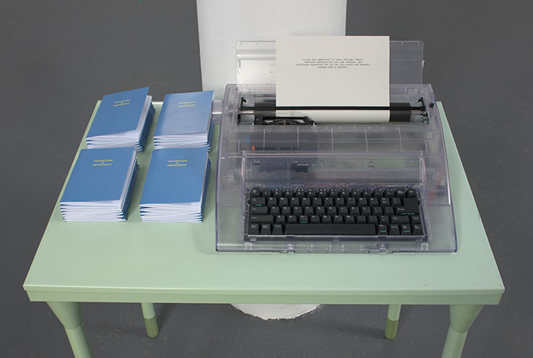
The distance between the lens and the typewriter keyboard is 1.47 m.
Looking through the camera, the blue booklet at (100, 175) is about 1.55 m away.
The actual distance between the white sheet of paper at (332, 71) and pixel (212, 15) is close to 0.30 m.
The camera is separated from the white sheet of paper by 1.54 m.
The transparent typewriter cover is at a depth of 1.53 m.
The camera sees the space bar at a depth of 1.44 m.
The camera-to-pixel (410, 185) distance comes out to 1.52 m.
